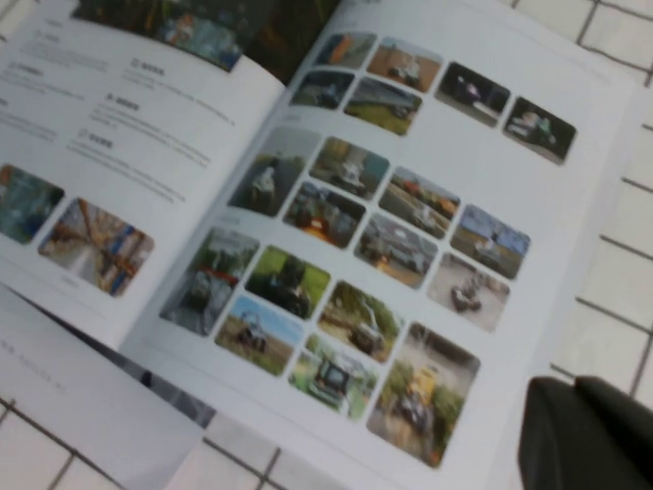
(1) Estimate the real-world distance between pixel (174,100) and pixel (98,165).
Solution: ~6.6 cm
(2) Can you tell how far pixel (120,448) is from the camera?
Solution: ~33.3 cm
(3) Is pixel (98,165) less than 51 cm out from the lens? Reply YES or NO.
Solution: YES
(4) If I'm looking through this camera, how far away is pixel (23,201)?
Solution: ~39.1 cm
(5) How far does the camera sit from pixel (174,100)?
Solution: ~41.2 cm
